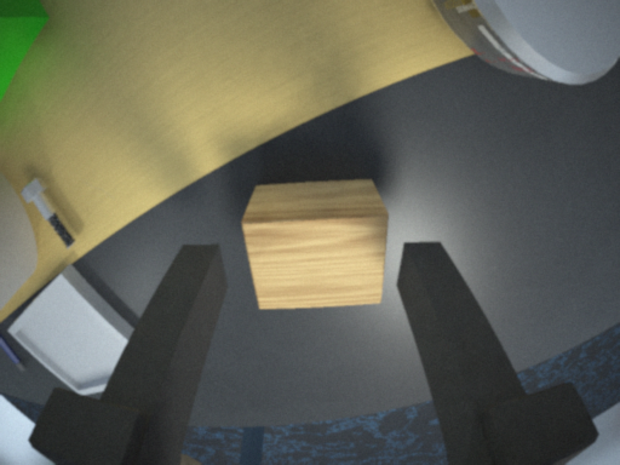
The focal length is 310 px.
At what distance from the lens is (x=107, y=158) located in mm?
114

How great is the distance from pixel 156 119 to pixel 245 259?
7.4cm

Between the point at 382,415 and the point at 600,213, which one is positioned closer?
the point at 600,213

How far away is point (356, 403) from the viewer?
21.2 centimetres

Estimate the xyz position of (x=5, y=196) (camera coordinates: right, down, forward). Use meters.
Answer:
(-0.170, -0.020, 0.112)

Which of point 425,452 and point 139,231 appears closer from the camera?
point 139,231

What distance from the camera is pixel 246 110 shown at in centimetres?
10.7

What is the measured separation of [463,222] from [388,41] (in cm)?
8.6

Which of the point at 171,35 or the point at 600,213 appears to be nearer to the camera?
the point at 171,35

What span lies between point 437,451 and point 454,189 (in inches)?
111.17

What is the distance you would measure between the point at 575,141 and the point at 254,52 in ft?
0.500

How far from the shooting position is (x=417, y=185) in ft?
0.403

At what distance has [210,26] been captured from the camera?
9.0 cm

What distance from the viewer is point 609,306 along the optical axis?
17.2 centimetres

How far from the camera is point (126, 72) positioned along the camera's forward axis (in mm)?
96

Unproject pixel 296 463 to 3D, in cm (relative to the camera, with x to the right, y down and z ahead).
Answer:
(-11.2, 184.9, 199.4)

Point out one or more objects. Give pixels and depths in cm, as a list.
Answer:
- tray (73, 332): 17.3 cm
- block (316, 244): 10.0 cm
- bolt (46, 208): 11.6 cm

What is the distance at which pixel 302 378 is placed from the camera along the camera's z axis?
0.192m
